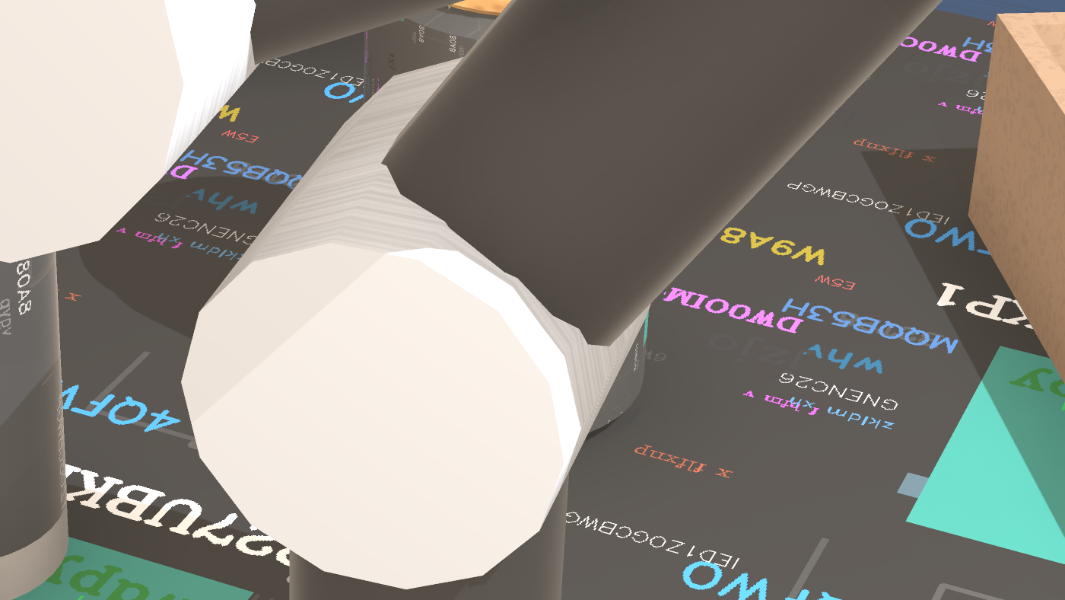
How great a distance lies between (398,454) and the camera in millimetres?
566

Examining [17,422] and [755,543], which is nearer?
[17,422]

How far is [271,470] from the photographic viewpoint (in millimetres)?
577

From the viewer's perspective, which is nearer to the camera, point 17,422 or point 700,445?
point 17,422

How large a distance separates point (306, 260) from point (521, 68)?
0.183 ft

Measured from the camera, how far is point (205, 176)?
96.1 cm

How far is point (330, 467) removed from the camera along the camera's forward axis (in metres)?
0.572

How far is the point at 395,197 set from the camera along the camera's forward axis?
1.843ft

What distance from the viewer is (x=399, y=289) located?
0.546 m

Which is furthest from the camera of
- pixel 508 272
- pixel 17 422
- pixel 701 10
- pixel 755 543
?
pixel 755 543

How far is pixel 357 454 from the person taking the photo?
568mm

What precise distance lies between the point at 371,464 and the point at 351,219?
51 mm

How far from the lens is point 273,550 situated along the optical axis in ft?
2.564

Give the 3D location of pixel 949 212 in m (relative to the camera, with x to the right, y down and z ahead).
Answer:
(0.141, -0.029, 0.964)

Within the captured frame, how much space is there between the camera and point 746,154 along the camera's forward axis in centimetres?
53.6

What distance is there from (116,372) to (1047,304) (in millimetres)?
287

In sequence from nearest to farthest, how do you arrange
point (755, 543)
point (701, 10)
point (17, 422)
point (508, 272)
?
point (701, 10) → point (508, 272) → point (17, 422) → point (755, 543)

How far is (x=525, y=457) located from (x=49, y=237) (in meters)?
0.126

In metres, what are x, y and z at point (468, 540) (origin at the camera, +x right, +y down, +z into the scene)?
(-0.013, 0.048, 0.571)

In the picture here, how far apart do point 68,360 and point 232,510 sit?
93mm

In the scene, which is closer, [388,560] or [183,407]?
[388,560]

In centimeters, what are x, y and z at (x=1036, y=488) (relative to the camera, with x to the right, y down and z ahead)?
(14.6, 5.4, 82.5)

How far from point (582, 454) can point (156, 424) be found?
0.409ft
